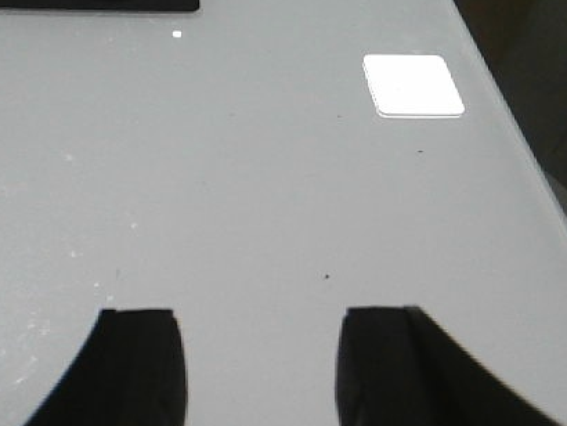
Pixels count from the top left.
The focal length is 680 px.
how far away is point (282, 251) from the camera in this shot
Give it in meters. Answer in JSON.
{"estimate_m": 0.506}
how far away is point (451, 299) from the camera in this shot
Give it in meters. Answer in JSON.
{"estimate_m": 0.500}
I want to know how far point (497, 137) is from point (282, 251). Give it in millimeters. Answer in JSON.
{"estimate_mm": 239}
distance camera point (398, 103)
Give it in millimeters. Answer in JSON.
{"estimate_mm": 629}
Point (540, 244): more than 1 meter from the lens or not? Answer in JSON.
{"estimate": false}
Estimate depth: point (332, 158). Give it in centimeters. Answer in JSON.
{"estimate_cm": 57.3}
